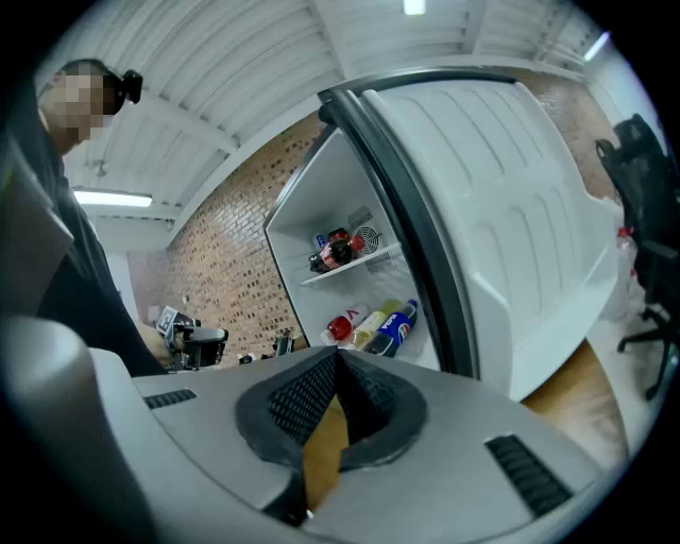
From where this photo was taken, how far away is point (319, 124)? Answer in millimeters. 1167 millimeters
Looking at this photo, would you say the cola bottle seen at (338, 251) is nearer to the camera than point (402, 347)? nope
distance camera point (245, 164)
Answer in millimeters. 1409 millimeters
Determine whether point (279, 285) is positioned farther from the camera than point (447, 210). yep
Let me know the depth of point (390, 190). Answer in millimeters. 149 millimeters
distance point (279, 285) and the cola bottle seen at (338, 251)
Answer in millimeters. 1115 millimeters
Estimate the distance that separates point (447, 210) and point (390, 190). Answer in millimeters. 61 millimeters
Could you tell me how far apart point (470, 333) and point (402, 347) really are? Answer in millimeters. 204 millimeters
